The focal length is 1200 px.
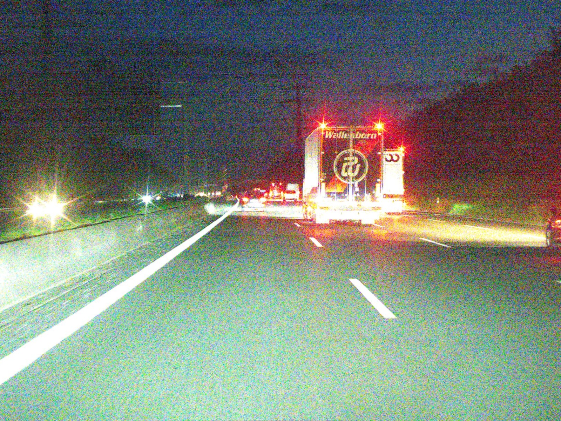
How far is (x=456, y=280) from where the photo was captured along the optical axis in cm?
2095

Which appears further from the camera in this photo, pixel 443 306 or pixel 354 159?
pixel 354 159

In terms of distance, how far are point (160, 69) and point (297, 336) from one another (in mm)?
67230

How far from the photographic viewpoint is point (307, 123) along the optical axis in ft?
150

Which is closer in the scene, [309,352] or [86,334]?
[309,352]

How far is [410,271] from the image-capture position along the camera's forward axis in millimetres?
23087

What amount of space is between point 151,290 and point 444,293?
4.49 metres

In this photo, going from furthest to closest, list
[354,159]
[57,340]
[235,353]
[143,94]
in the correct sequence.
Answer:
1. [143,94]
2. [354,159]
3. [57,340]
4. [235,353]

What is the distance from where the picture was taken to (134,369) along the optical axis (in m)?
10.4

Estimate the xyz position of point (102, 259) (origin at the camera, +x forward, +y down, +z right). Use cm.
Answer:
(2315, 94, -342)

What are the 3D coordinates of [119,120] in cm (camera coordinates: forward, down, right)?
(7880, -585, -1058)

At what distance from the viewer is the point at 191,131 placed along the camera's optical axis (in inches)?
3045

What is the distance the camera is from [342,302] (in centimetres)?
1675

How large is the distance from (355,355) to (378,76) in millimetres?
34883

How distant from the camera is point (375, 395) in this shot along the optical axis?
915cm

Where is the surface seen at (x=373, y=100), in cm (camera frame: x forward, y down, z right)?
(4563, -413, 353)

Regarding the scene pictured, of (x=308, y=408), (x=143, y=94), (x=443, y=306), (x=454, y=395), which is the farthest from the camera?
(x=143, y=94)

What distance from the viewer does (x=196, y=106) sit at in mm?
77641

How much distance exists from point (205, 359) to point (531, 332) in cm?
417

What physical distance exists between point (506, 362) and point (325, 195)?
3850 cm

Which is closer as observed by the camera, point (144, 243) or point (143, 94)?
point (144, 243)

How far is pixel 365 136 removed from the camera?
45824 mm

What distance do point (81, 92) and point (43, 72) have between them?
118 inches
